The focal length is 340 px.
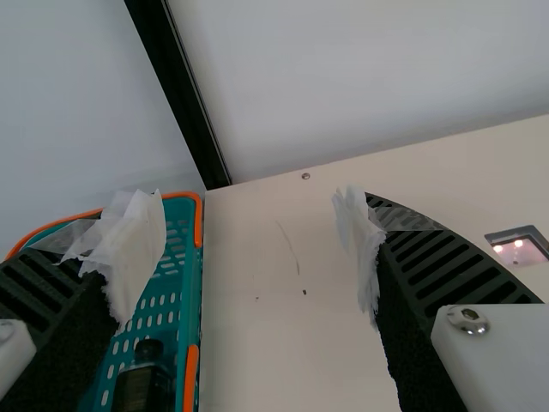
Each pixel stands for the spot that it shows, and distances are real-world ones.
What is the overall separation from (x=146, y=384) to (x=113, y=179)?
0.38 m

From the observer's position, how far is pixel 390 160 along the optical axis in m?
0.54

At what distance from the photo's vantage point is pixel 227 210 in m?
0.53

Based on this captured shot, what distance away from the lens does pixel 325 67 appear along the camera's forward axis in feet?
1.66

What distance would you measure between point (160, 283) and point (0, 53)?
37.6cm

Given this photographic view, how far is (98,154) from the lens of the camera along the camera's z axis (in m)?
0.56

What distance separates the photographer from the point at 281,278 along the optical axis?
0.43 m

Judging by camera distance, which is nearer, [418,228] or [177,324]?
[418,228]

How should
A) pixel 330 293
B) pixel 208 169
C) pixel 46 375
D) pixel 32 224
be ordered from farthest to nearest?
1. pixel 32 224
2. pixel 208 169
3. pixel 330 293
4. pixel 46 375

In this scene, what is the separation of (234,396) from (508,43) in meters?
0.62

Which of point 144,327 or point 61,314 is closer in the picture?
point 61,314

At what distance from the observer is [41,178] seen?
1.903 feet

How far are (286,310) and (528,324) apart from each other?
1.156 ft

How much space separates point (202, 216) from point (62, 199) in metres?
0.30

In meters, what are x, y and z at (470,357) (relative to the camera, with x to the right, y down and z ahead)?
(0.035, 0.029, 0.060)

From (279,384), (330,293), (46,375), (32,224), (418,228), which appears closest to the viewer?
(46,375)

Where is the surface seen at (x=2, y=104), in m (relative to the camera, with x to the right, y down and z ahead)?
(-0.401, -0.140, 0.486)

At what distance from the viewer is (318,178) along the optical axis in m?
0.54

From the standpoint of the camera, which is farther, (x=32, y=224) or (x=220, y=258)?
(x=32, y=224)

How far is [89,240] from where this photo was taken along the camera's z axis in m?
0.10

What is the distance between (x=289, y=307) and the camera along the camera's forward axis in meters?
0.40

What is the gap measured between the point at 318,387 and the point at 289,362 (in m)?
0.04

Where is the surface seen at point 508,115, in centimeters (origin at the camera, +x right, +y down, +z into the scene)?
(42.0, -15.2, 59.7)
